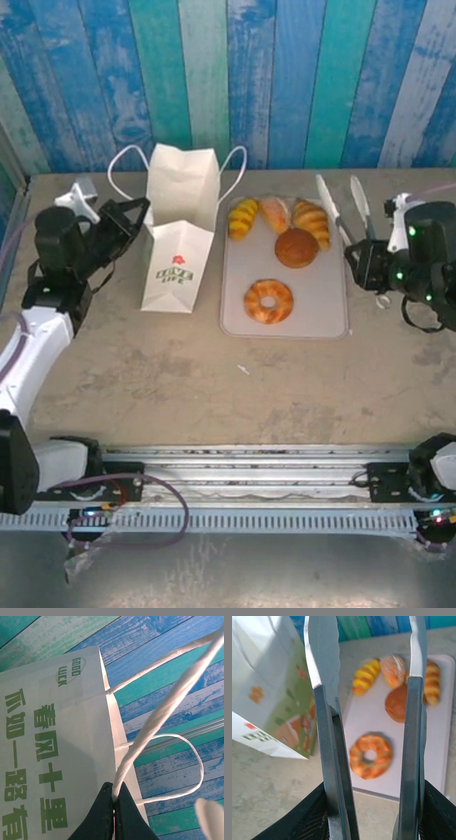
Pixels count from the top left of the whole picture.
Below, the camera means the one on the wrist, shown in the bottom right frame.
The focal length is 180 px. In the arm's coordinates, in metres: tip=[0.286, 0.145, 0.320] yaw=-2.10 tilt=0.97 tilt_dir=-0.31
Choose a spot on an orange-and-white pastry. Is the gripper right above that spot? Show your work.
Orange-and-white pastry: at (393, 669)
Where the gripper would land: (422, 808)
Gap right in the image ≈ -0.031 m
Gap up in the image ≈ 0.319 m
Image right, in the arm's axes = (cos(yaw), sin(yaw)) = (cos(-2.10), sin(-2.10)) = (-0.505, -0.863)
Image up, in the arm's axes = (-sin(yaw), cos(yaw)) = (0.863, -0.505)
Move = gap right × image right + gap up × image up = -0.031 × (-0.505, -0.863) + 0.319 × (0.863, -0.505) = (0.291, -0.134) m
Goal = tip + move = (0.286, 0.145) + (0.291, -0.134) = (0.577, 0.011) m
Distance to move = √(0.291² + (-0.134)²) = 0.320 m
Lined up (within 0.02 m)? 0.320 ≥ 0.02, so no
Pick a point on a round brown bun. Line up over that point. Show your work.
Round brown bun: at (396, 703)
Where the gripper would land: (422, 808)
Gap right in the image ≈ -0.030 m
Gap up in the image ≈ 0.221 m
Image right, in the arm's axes = (cos(yaw), sin(yaw)) = (cos(-2.10), sin(-2.10)) = (-0.505, -0.863)
Image up, in the arm's axes = (-sin(yaw), cos(yaw)) = (0.863, -0.505)
Move = gap right × image right + gap up × image up = -0.030 × (-0.505, -0.863) + 0.221 × (0.863, -0.505) = (0.206, -0.086) m
Goal = tip + move = (0.286, 0.145) + (0.206, -0.086) = (0.492, 0.059) m
Distance to move = √(0.206² + (-0.086)²) = 0.223 m
Lined up already (within 0.02 m)? 0.223 ≥ 0.02, so no
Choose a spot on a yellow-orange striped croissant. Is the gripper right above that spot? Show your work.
Yellow-orange striped croissant: at (366, 676)
Where the gripper would land: (422, 808)
Gap right in the image ≈ -0.108 m
Gap up in the image ≈ 0.329 m
Image right, in the arm's axes = (cos(yaw), sin(yaw)) = (cos(-2.10), sin(-2.10)) = (-0.505, -0.863)
Image up, in the arm's axes = (-sin(yaw), cos(yaw)) = (0.863, -0.505)
Move = gap right × image right + gap up × image up = -0.108 × (-0.505, -0.863) + 0.329 × (0.863, -0.505) = (0.338, -0.073) m
Goal = tip + move = (0.286, 0.145) + (0.338, -0.073) = (0.624, 0.072) m
Distance to move = √(0.338² + (-0.073)²) = 0.346 m
Lined up (within 0.02 m)? 0.346 ≥ 0.02, so no
